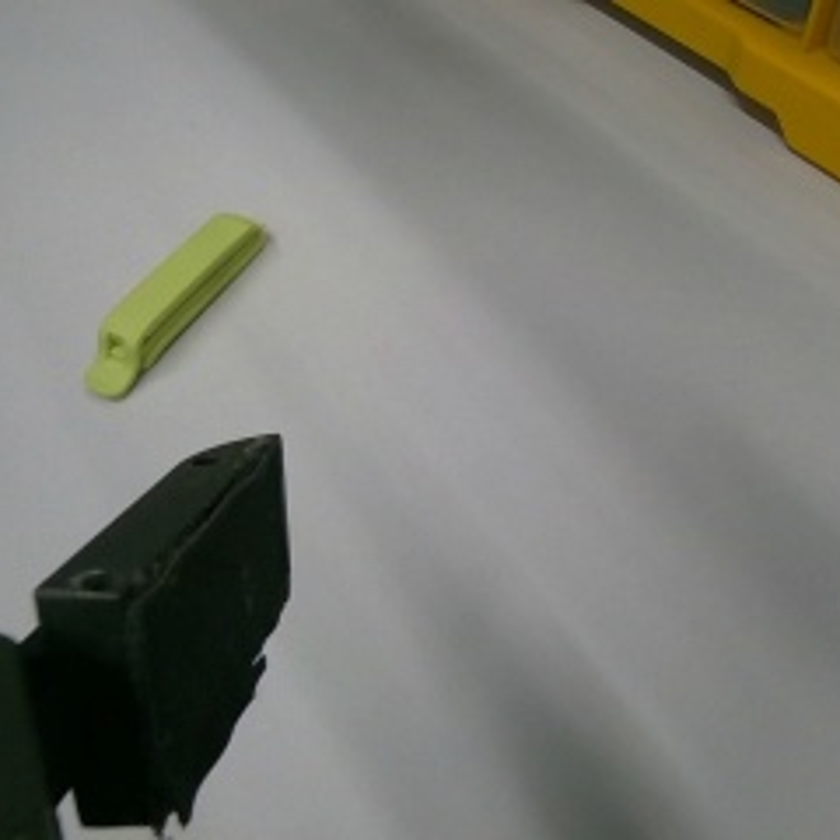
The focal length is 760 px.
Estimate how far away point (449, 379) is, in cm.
19.7
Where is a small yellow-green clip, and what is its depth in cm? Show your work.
Location: (201, 267)
Edges: (87, 385), (243, 219)
Apparent size = √((243 - 87)² + (385 - 219)²) = 228 px
Actual size ≈ 6.4 cm
Depth = focal length · actual size / apparent size = 760 · 6.4 / 228 = 21.3 cm
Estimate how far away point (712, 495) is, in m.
0.174
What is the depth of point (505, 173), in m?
0.245
